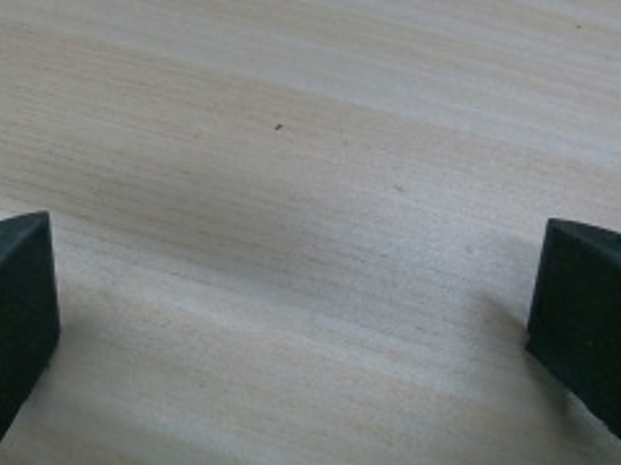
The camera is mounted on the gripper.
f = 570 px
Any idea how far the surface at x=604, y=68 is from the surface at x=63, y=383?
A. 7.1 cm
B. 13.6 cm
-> B
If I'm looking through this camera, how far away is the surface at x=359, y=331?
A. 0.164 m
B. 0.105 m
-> B
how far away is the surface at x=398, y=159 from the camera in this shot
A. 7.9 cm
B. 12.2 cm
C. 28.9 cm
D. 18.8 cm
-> B
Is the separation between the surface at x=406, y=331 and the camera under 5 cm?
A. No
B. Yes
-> A
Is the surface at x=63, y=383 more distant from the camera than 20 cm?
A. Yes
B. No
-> B
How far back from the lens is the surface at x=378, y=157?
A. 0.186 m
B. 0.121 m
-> B
